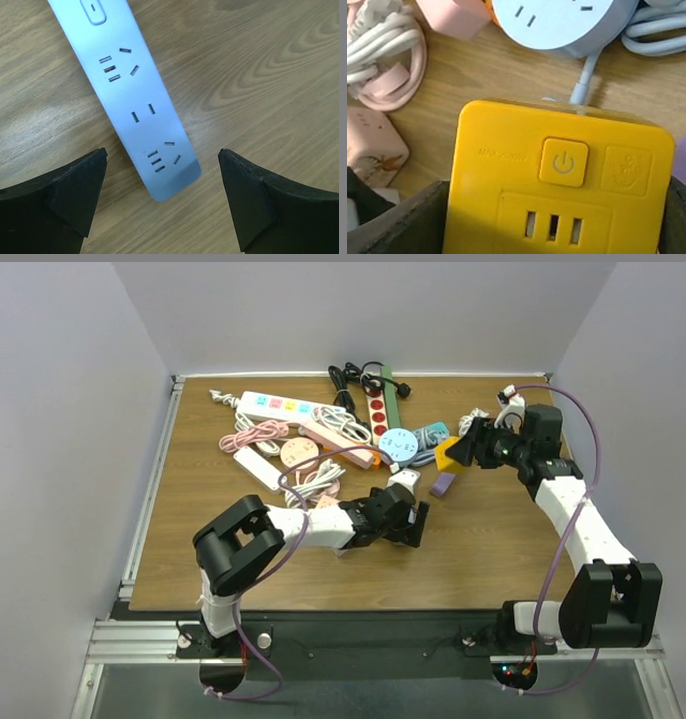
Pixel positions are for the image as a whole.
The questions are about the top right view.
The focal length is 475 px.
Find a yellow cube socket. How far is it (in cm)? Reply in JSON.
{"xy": [559, 213], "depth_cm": 12.6}
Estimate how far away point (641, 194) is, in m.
0.13
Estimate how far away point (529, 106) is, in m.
0.13
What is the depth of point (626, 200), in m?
0.13
